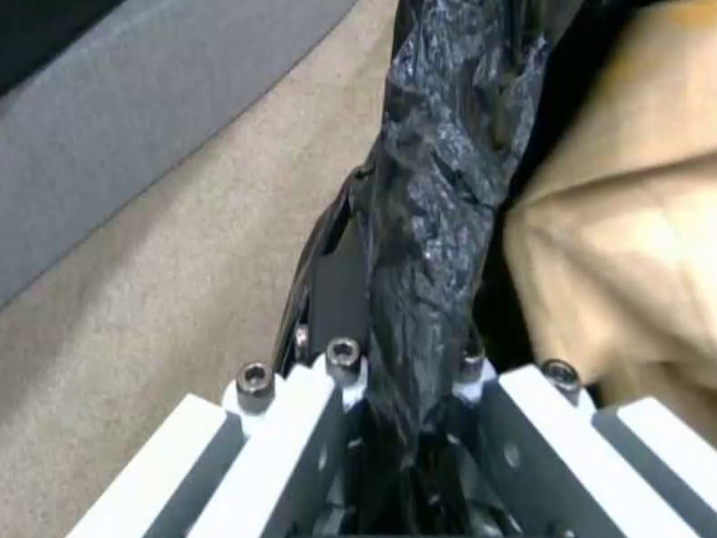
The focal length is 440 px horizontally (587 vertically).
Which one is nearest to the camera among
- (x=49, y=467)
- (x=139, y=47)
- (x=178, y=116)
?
(x=49, y=467)

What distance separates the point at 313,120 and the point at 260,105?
8.7 cm

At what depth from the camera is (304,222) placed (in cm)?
57.6

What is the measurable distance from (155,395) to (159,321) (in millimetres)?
69

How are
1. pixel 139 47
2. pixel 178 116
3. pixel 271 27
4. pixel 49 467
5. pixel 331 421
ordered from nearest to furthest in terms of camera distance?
pixel 331 421 → pixel 49 467 → pixel 139 47 → pixel 178 116 → pixel 271 27

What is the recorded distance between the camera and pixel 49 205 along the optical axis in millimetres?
464

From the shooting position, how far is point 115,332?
47.8 centimetres

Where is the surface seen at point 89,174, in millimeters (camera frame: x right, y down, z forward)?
(-316, -83, 491)

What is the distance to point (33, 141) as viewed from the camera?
42.1 centimetres

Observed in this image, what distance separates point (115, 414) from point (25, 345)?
0.129 m

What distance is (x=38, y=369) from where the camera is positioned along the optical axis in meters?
0.450

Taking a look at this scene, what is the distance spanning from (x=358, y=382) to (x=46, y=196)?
504 millimetres

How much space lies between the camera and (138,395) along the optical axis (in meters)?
0.449

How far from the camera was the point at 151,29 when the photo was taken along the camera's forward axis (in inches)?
19.02

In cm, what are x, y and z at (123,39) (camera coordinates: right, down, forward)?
(-26.0, -19.1, 46.0)

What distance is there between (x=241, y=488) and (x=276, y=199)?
54.3cm

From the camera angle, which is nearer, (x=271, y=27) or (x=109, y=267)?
(x=109, y=267)

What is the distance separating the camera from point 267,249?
55.2 centimetres

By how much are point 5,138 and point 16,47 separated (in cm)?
6.9

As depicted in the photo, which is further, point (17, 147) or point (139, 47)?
point (139, 47)

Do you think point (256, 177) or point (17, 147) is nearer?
point (17, 147)

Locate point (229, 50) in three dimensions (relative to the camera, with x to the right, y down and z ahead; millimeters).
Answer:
(-180, -229, 591)

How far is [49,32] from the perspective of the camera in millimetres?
394
